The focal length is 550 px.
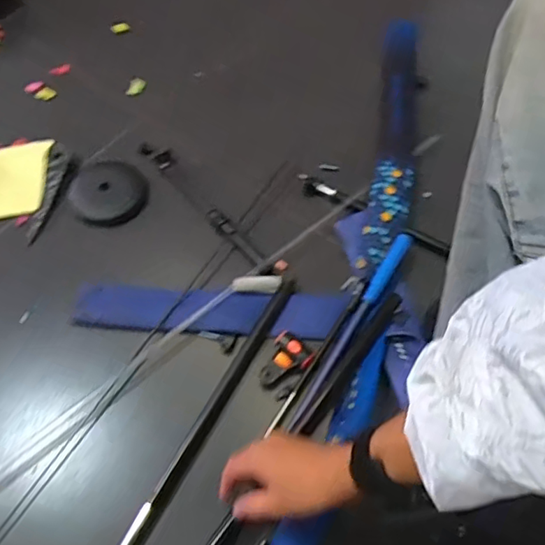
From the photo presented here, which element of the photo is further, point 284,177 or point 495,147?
point 284,177

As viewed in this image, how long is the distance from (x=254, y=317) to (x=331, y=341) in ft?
0.33

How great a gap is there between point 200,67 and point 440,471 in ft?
3.15

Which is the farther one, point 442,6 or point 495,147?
point 442,6

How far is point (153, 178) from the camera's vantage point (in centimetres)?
81.1

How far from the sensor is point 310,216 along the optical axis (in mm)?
805

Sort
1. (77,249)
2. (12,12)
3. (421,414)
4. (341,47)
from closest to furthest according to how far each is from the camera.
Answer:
(421,414) < (77,249) < (12,12) < (341,47)

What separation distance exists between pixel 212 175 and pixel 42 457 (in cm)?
44.7

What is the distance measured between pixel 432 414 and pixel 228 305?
0.40 meters

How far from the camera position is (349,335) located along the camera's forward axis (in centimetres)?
68.7

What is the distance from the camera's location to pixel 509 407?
0.995 ft

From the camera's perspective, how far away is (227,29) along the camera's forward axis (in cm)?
109.3

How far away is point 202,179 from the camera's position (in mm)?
828

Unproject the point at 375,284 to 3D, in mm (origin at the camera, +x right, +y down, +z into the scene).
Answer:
(132, 15, 703)

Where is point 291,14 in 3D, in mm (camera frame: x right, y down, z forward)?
(36, -498, 1062)

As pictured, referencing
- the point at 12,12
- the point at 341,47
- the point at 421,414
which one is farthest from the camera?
the point at 341,47

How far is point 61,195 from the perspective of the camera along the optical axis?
0.79 m

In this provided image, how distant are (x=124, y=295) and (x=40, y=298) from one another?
0.11 m

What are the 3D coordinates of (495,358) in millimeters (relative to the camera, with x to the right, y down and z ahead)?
(125, 48, 309)

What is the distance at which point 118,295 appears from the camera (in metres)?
0.74

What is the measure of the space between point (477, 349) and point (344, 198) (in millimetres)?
486

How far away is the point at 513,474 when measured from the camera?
30.3cm

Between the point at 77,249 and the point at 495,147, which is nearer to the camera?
the point at 495,147
